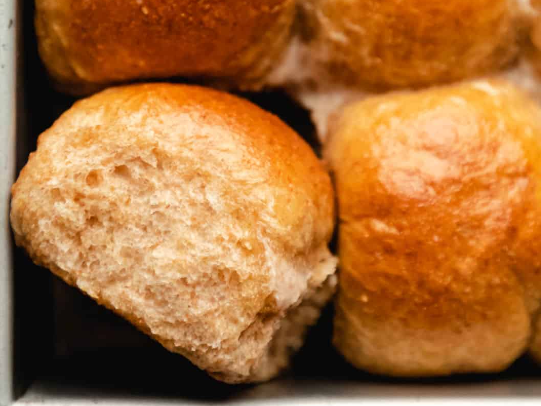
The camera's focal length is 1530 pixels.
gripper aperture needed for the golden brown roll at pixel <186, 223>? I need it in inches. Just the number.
2.6
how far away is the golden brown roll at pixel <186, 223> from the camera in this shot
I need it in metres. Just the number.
0.309
